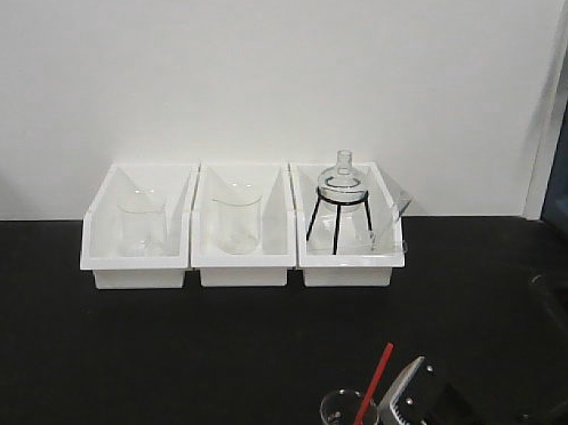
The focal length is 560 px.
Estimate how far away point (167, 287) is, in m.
0.848
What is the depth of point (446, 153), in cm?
100.6
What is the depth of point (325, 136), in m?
0.987
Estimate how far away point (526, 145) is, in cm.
101.0
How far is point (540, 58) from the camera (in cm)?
93.9
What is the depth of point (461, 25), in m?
0.921
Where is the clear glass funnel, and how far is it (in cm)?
(388, 203), 88.2 cm
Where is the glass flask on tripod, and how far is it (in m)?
(342, 189), 0.888 m
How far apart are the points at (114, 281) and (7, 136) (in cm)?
34.9
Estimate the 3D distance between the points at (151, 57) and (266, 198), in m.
0.317
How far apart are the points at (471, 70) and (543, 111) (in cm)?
15.0
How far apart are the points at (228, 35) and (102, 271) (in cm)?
41.8
